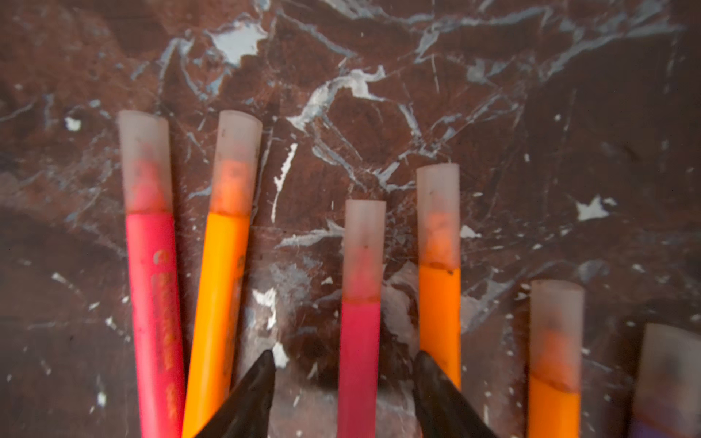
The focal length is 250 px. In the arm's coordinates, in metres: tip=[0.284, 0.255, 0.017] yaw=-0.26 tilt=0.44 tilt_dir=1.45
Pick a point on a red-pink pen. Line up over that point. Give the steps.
Red-pink pen: pixel (358, 360)
Spot straight below the gripper: (338, 362)
Error right in the picture ~ 0.007 m
Error up in the picture ~ 0.004 m
Picture right, in the arm's axes = (cos(yaw), sin(yaw)) = (cos(-0.26), sin(-0.26)) = (0.966, -0.257)
Picture up, in the arm's axes = (-sin(yaw), cos(yaw)) = (0.257, 0.966)
Move = error right * picture right + error up * picture up = 0.007 * (0.966, -0.257) + 0.004 * (0.257, 0.966) = (0.008, 0.002) m
Goal = tip + move = (0.284, 0.255) + (0.008, 0.002) = (0.292, 0.257) m
Length of the move = sqrt(0.008**2 + 0.002**2) = 0.008 m
Lined up to begin with (within 0.02 m)? 0.008 < 0.02, so yes
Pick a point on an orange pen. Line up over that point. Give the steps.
Orange pen: pixel (220, 285)
Spot straight below the gripper: (338, 362)
Error right in the picture ~ -0.045 m
Error up in the picture ~ 0.027 m
Picture right, in the arm's axes = (cos(yaw), sin(yaw)) = (cos(-0.26), sin(-0.26)) = (0.966, -0.257)
Picture up, in the arm's axes = (-sin(yaw), cos(yaw)) = (0.257, 0.966)
Move = error right * picture right + error up * picture up = -0.045 * (0.966, -0.257) + 0.027 * (0.257, 0.966) = (-0.037, 0.038) m
Goal = tip + move = (0.284, 0.255) + (-0.037, 0.038) = (0.247, 0.293) m
Length of the move = sqrt((-0.037)**2 + 0.038**2) = 0.053 m
Lined up to begin with (within 0.02 m)? 0.053 >= 0.02, so no
